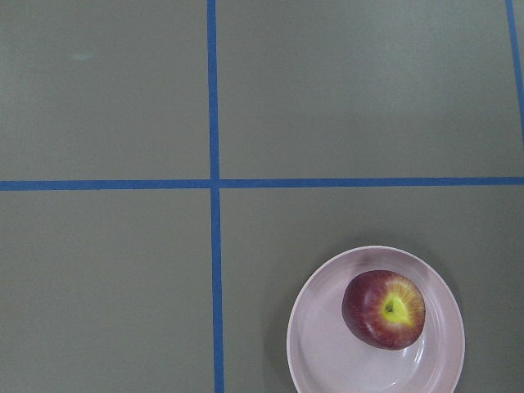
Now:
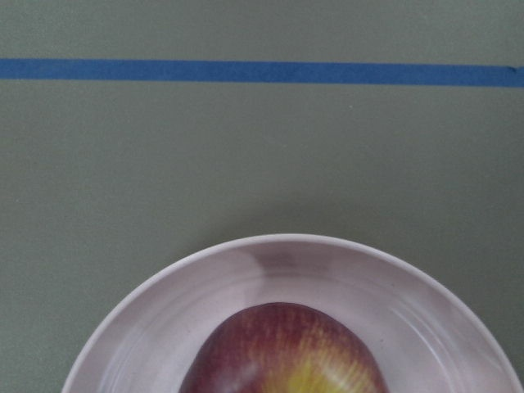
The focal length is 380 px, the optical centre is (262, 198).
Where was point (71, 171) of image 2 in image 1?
[271, 225]
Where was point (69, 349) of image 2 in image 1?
[273, 303]
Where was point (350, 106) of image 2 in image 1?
[381, 195]
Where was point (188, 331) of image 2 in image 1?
[328, 289]
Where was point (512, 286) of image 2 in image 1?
[446, 263]
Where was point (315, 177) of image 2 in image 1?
[370, 223]
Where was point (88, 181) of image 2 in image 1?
[278, 229]
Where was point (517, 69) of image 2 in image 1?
[439, 180]
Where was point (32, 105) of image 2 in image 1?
[253, 197]
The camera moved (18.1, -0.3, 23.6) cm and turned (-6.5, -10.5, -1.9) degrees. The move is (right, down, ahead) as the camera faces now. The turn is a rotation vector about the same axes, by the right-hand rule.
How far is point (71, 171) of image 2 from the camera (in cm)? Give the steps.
Same point in image 1: (271, 225)
Lens distortion: small
With the camera's turn undone = (271, 225) rotated by (6.5, 10.5, 1.9) degrees = (342, 183)
Parallax in x = 342 - 71 = 271 px
Pixels from centre = 342 - 262 = 80 px
Depth = (focal length · move right - pixels from centre · move ahead) / parallax = (380 · 18.1 - 80 · 23.6) / 271 = (6878 - 1888) / 271 = 4990 / 271 = 18.4 cm
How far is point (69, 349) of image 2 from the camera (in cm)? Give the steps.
Same point in image 1: (273, 303)
Lens distortion: small
With the camera's turn undone = (273, 303) rotated by (6.5, 10.5, 1.9) degrees = (340, 261)
Parallax in x = 340 - 69 = 271 px
Pixels from centre = 340 - 262 = 78 px
Depth = (focal length · move right - pixels from centre · move ahead) / parallax = (380 · 18.1 - 78 · 23.6) / 271 = (6878 - 1840.8) / 271 = 5037.2 / 271 = 18.6 cm
